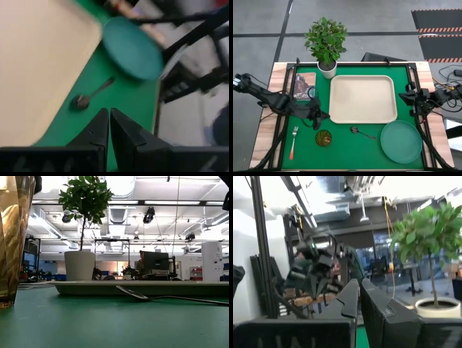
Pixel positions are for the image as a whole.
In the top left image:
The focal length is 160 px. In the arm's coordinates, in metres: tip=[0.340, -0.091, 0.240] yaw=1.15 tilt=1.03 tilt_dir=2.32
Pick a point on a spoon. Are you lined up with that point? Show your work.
Spoon: pixel (91, 94)
Where the gripper would land if lowered vertically: (29, 156)
Error right in the image ~ 0.125 m
Error up in the image ~ 0.166 m
Image right, in the arm's axes = (cos(yaw), sin(yaw)) = (cos(1.15), sin(1.15)) = (0.408, 0.913)
Image up, in the arm's axes = (-sin(yaw), cos(yaw)) = (-0.913, 0.408)
Move = error right * image right + error up * image up = 0.125 * (0.408, 0.913) + 0.166 * (-0.913, 0.408) = (-0.101, 0.182) m
New position = tip + move = (0.340, -0.091) + (-0.101, 0.182) = (0.239, 0.091) m
Length of the move = sqrt((-0.101)**2 + 0.182**2) = 0.208 m
Lined up (within 0.02 m)? 0.208 >= 0.02, so no
